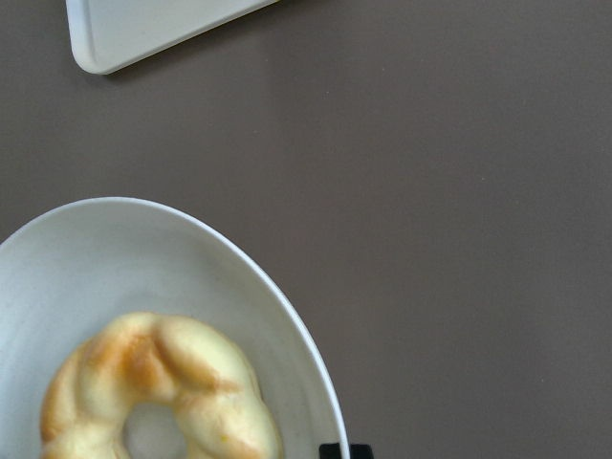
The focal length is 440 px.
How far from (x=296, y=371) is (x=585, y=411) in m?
0.185

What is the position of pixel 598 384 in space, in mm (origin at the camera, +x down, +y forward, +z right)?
(90, 254, 168)

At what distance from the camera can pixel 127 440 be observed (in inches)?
7.40

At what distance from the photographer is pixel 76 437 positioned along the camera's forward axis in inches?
7.14

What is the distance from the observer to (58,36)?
1.363 feet

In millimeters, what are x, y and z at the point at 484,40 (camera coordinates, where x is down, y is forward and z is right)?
(-121, 285, 114)

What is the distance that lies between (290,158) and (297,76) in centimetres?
6.2

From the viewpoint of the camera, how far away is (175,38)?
0.359 m

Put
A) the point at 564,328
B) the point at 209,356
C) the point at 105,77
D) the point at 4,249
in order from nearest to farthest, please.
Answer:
1. the point at 209,356
2. the point at 4,249
3. the point at 564,328
4. the point at 105,77

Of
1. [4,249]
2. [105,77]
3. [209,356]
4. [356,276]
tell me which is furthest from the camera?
[105,77]

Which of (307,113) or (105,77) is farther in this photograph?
(105,77)

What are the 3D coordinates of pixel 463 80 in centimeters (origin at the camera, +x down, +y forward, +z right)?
(-9.6, 28.8, 10.2)

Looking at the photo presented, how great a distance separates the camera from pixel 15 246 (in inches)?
7.66

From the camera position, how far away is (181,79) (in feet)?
1.196

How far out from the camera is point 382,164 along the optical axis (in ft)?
0.995

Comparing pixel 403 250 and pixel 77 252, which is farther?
pixel 403 250

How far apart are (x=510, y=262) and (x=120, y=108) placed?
13.15 inches

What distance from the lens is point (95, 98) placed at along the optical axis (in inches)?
15.59

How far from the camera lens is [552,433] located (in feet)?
0.853

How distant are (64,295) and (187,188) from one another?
0.543 feet

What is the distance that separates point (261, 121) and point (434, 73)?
129 millimetres

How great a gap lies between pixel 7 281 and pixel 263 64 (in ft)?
0.749

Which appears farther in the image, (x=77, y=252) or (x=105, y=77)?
(x=105, y=77)
